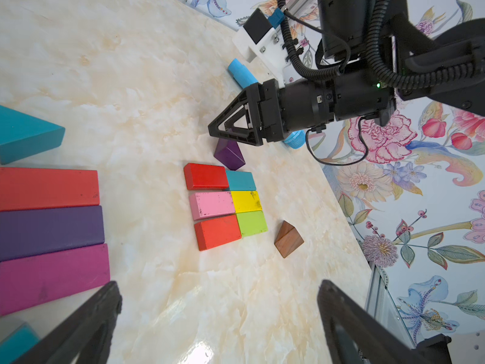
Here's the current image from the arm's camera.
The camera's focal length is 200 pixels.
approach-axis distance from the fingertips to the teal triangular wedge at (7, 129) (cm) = 7
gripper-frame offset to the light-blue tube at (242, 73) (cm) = right by 5; up by 8; forward by 41
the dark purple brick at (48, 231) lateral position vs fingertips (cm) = left by 12
